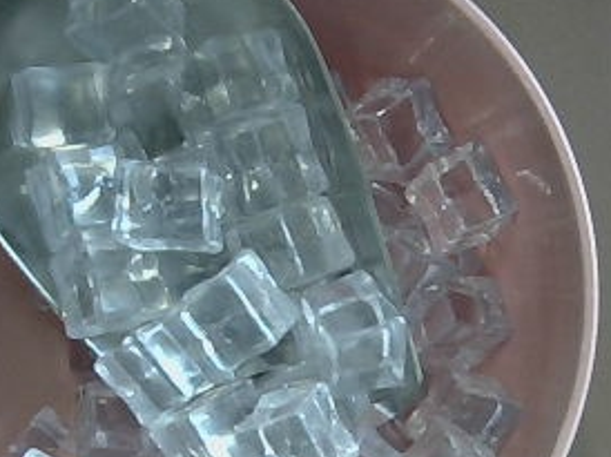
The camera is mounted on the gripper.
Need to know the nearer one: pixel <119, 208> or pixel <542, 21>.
pixel <119, 208>
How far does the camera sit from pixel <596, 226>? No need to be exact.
13 inches
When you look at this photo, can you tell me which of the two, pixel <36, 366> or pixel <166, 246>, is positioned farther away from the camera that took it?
pixel <36, 366>
